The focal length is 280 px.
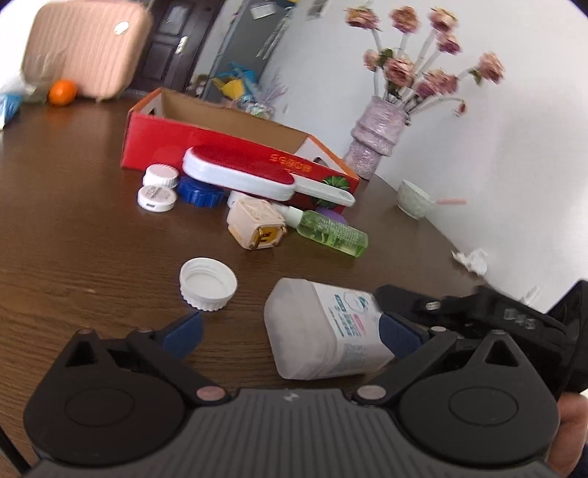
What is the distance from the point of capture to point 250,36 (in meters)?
2.338

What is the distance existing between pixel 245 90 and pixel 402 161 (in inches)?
79.87

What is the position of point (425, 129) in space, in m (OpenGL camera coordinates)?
(0.457, 0.402, -0.807)

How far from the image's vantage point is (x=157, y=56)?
10.796 feet

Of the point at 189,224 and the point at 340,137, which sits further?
the point at 340,137

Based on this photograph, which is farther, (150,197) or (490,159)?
(490,159)

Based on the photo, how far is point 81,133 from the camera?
296 millimetres

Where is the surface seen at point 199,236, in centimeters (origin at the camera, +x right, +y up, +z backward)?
(-8.6, 0.8, -24.3)

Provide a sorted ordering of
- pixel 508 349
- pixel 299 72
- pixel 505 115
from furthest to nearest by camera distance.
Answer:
pixel 299 72 > pixel 505 115 > pixel 508 349

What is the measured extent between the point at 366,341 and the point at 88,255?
0.682ft

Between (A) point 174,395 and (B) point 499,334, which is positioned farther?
(B) point 499,334

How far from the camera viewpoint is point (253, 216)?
0.819ft

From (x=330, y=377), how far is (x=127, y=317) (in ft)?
0.472

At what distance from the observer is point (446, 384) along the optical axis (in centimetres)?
5.7

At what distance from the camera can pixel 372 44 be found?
1103mm

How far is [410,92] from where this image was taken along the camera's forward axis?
0.621 meters

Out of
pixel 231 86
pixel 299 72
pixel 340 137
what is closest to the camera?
pixel 340 137

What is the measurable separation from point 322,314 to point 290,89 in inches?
84.18

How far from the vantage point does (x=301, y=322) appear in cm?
16.1

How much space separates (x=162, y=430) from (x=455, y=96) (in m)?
1.006

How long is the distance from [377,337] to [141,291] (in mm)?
165

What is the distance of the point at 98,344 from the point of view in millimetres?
71

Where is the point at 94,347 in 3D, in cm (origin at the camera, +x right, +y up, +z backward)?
(-6.6, -3.4, -6.9)
